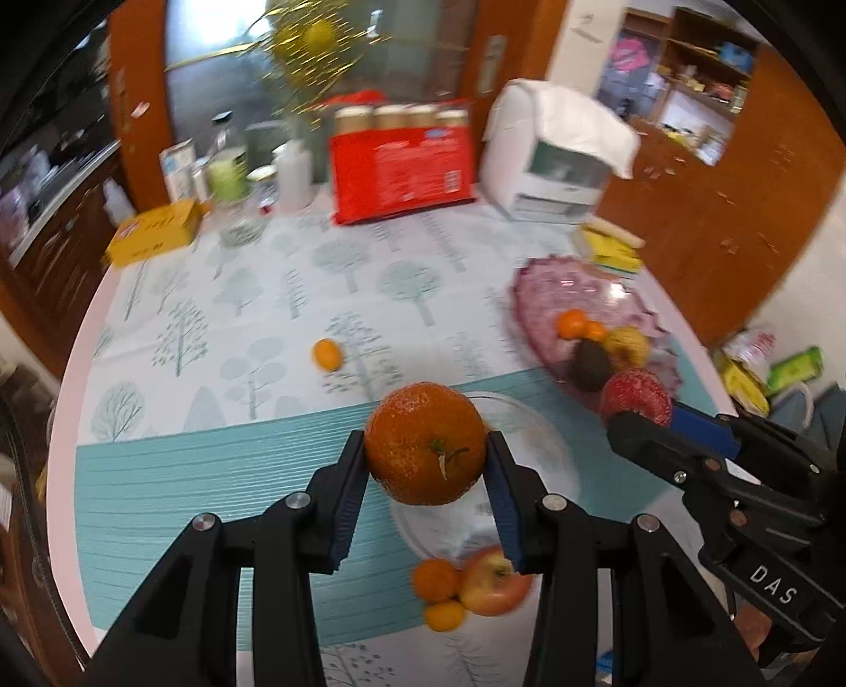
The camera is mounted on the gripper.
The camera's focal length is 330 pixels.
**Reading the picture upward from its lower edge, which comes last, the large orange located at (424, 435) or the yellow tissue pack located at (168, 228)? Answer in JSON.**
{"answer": "the yellow tissue pack"}

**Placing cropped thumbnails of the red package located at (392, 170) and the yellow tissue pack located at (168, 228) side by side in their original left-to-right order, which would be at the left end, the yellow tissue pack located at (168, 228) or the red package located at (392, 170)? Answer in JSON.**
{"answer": "the yellow tissue pack"}

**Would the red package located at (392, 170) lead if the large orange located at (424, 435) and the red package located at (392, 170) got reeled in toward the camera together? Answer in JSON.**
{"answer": "no"}

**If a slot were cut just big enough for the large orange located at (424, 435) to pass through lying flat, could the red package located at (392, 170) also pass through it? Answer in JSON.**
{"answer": "no"}

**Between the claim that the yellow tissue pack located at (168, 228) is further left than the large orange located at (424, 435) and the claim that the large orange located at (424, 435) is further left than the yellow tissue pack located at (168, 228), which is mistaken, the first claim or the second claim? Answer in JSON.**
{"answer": "the second claim"}

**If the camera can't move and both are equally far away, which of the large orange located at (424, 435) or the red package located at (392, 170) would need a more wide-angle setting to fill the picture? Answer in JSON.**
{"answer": "the red package"}

